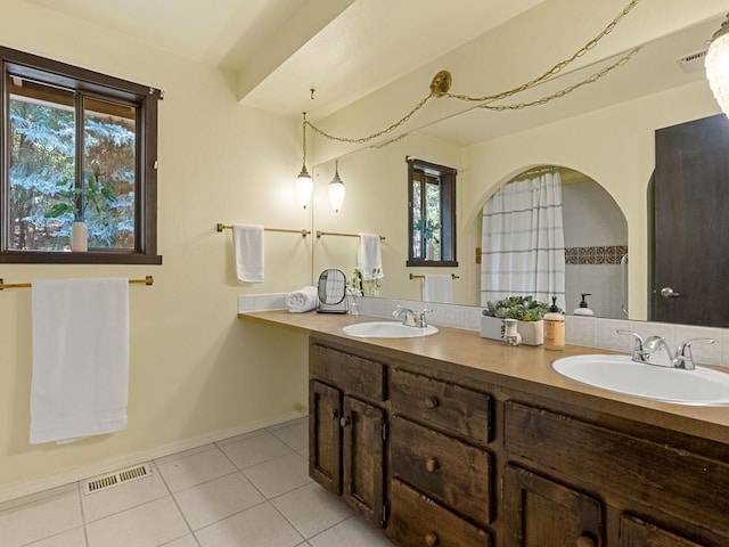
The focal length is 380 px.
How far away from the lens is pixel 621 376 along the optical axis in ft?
3.94

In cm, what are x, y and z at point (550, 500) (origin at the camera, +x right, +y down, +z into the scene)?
(48, 58, 98)

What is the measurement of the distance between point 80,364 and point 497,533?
2073 mm

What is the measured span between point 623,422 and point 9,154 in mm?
2703

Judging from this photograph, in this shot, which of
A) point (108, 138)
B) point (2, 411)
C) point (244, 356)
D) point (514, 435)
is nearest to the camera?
point (514, 435)

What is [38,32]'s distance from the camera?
189 centimetres

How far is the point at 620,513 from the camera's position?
87 centimetres

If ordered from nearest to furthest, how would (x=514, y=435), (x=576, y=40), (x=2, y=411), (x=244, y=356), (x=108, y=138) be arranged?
(x=514, y=435) < (x=576, y=40) < (x=2, y=411) < (x=108, y=138) < (x=244, y=356)

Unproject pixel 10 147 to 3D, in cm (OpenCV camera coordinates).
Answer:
(-176, -63, 190)

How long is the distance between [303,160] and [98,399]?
78.3 inches

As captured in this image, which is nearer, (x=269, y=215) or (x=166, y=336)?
(x=166, y=336)

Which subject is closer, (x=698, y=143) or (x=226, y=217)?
(x=698, y=143)

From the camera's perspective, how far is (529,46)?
1.63m

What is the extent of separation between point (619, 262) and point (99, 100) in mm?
2715

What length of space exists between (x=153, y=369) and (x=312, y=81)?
1.95 meters

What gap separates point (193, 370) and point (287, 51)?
6.38 feet

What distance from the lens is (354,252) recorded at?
8.48ft

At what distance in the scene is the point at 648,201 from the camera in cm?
136

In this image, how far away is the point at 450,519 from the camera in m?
1.23

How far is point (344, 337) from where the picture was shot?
163 cm

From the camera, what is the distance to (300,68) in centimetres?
213

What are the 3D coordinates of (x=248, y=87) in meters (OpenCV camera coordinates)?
(-0.73, -1.17, 2.41)

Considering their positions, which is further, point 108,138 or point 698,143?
point 108,138
